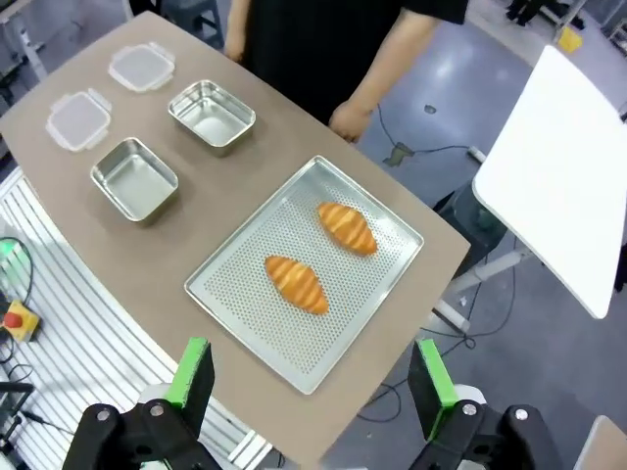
Which of the spot at (100, 51) and the spot at (430, 73) is at the front, depth-wise?
the spot at (100, 51)
Checking: how far is the spot at (521, 23) from my camera right now?
approximately 9.1 ft
what depth is the spot at (24, 280) at
approximately 2.3 ft
How far from the camera would you say the spot at (553, 57) is?
approximately 3.9 ft
Which sits closer to the camera, the spot at (482, 121) or the spot at (591, 247), in this frame?
the spot at (591, 247)
dist the spot at (591, 247) to the spot at (521, 23)?
approximately 10.9 ft
